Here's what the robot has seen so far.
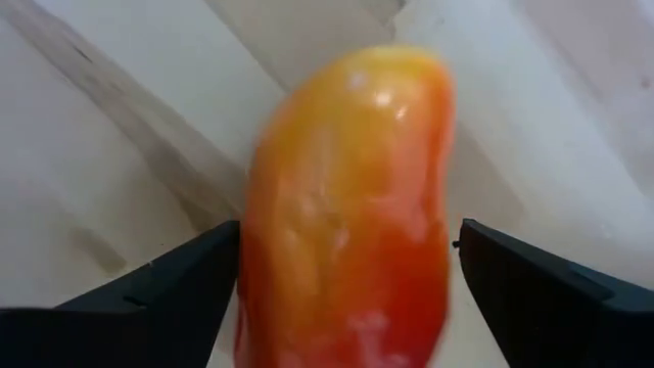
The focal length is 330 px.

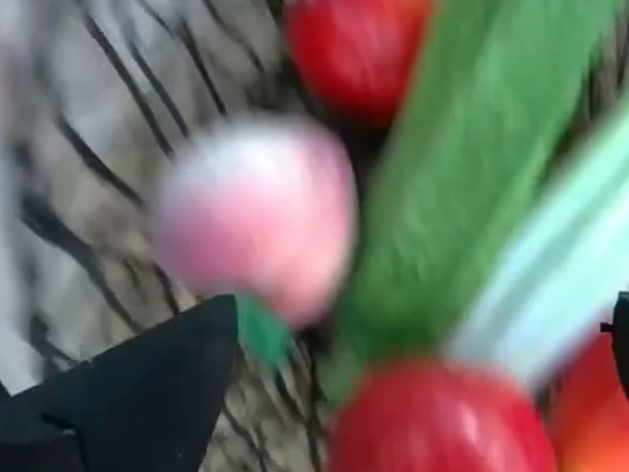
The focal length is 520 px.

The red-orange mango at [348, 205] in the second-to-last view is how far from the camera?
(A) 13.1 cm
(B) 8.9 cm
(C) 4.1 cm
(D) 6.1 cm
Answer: (B)
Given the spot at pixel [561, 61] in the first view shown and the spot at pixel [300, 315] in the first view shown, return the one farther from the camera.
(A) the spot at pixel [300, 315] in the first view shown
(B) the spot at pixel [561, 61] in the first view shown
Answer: (B)
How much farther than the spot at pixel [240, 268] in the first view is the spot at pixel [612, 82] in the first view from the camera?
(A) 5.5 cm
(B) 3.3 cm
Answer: (B)
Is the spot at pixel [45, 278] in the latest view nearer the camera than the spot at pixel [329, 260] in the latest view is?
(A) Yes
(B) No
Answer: (B)
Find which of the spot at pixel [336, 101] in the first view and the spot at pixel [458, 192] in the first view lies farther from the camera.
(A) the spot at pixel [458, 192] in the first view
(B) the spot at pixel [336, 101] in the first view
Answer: (A)
